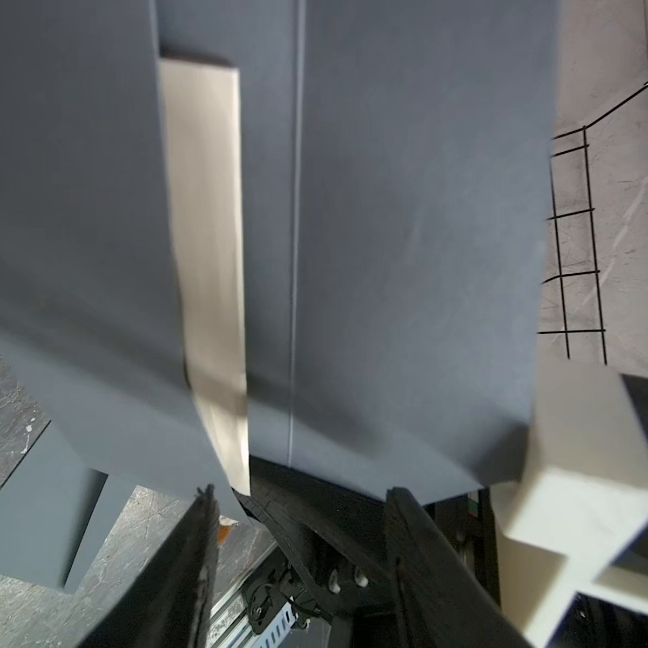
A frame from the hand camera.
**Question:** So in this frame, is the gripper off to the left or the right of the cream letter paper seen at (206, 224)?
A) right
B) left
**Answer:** A

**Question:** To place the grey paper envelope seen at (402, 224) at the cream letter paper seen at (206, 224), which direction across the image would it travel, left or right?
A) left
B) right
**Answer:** A

